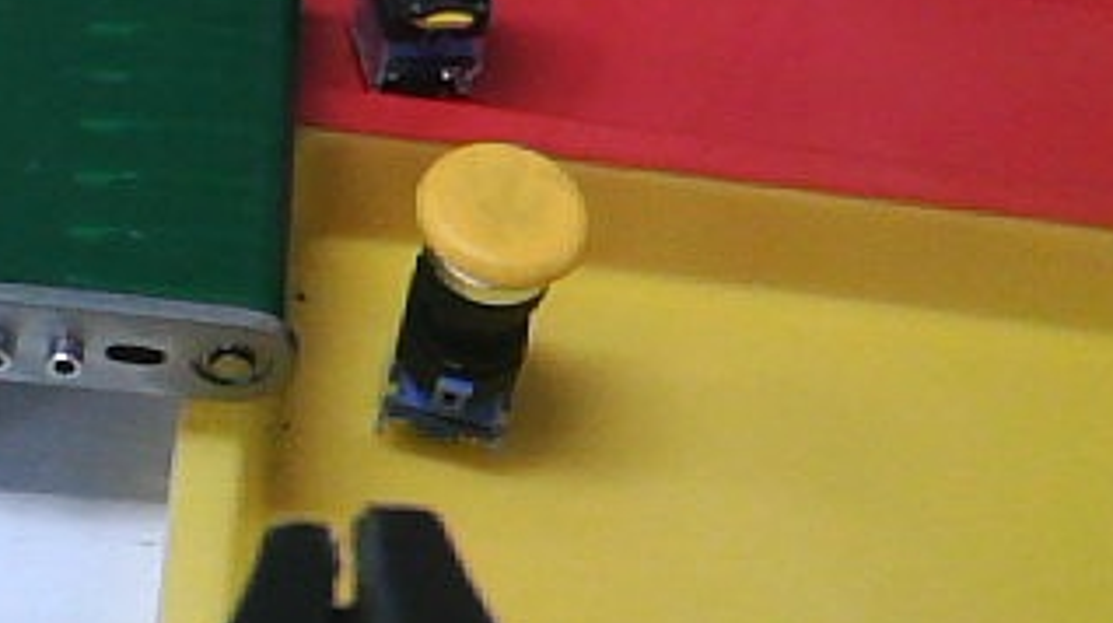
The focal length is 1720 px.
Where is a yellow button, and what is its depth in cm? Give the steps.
Pixel: (495, 204)
Edge pixels: (418, 217), (586, 217)
Size in the image = 586 - 418 = 168 px
Physical size ~ 3.6 cm
Distance from the camera = focal length * physical size / size in the image = 1720 * 3.6 / 168 = 36.9 cm
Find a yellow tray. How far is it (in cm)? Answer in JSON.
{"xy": [995, 575], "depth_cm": 41.3}
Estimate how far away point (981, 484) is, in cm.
42.9
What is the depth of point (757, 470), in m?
0.422
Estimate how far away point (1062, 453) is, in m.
0.439
